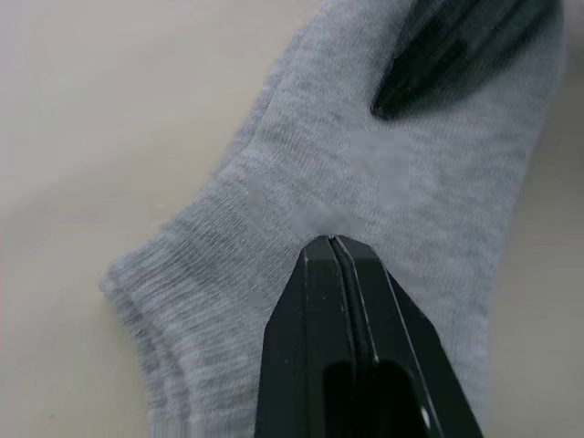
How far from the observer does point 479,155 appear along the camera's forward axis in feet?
0.35

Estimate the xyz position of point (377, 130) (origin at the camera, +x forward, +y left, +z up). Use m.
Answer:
(0.110, -0.026, 0.027)

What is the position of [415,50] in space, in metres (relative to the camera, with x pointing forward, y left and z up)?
(0.111, -0.039, 0.053)

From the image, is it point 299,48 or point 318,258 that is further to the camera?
point 299,48

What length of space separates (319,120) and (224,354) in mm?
70

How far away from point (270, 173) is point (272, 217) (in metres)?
0.01

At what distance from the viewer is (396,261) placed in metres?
0.09

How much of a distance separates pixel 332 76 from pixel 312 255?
2.57 inches

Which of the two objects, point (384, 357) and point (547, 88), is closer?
point (384, 357)

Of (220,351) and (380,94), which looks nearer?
(220,351)

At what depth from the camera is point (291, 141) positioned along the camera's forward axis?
0.338 feet

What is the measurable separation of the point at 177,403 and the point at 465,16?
130 millimetres

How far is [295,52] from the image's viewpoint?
118 mm

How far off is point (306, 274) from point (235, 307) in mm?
22

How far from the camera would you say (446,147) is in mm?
107

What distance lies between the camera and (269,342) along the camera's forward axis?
0.206 ft

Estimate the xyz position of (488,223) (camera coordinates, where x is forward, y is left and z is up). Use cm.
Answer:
(9.8, -5.4, -0.1)

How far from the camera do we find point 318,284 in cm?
6.9

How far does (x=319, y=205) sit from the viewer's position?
0.10 metres

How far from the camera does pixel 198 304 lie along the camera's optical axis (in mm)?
80
